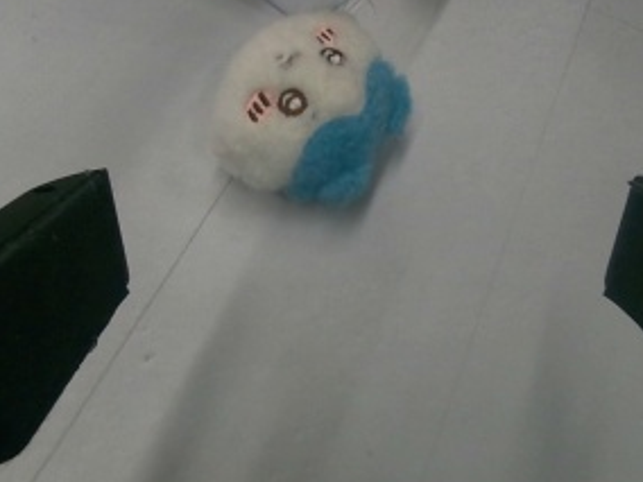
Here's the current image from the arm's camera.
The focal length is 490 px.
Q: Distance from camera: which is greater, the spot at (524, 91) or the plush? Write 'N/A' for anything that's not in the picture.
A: The spot at (524, 91) lies farther out.
